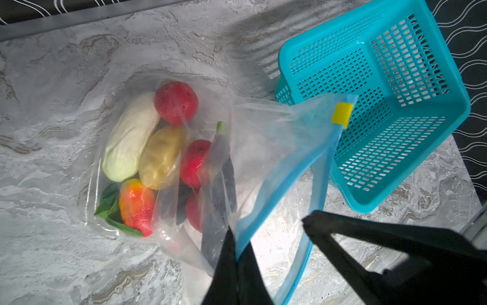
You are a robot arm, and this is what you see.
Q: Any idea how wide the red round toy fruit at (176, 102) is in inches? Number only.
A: 2.3
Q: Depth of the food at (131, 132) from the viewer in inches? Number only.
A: 9.2
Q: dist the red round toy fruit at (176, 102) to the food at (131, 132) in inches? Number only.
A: 2.9
